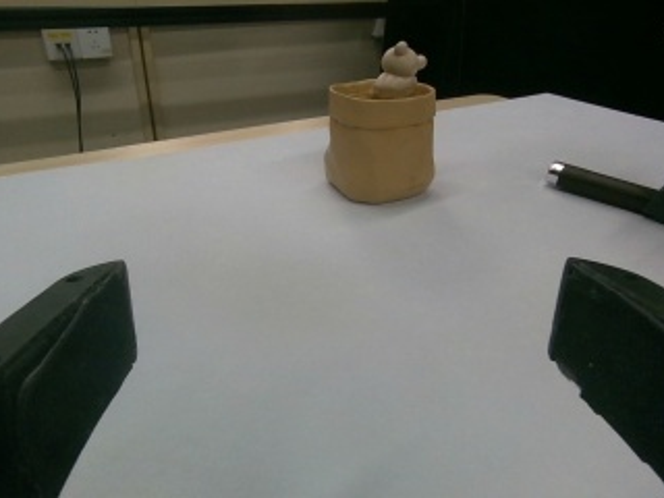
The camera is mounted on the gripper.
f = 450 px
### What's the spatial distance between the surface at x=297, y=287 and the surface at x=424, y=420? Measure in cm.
10.0 cm

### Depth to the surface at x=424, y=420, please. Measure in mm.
183 mm

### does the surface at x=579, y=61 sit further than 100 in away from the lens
nope

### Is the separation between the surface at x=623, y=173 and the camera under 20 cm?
nope

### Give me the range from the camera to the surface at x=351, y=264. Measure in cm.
27.3 cm

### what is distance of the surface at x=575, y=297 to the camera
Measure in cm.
8.9 cm

